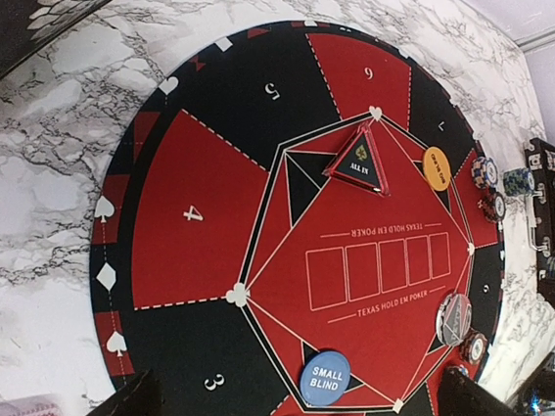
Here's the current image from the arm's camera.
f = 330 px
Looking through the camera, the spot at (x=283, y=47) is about 26.2 cm away.
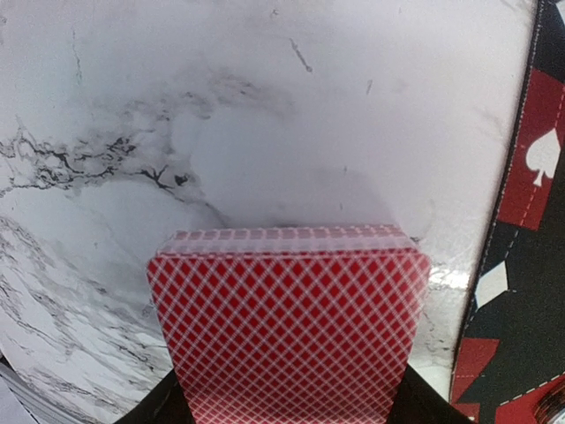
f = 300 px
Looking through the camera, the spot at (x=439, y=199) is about 7.0 cm away.
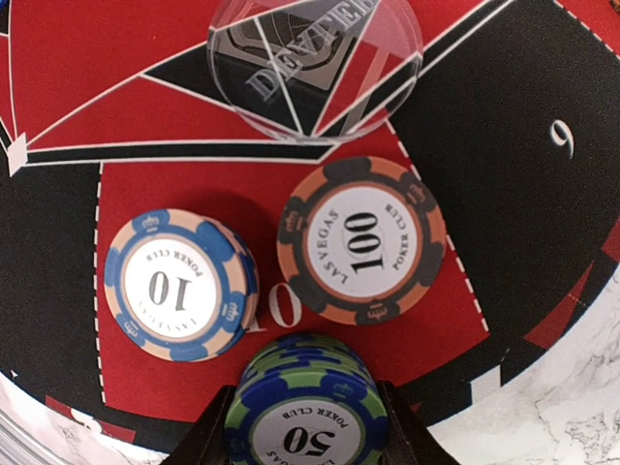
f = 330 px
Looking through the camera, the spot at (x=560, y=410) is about 9.8 cm away.
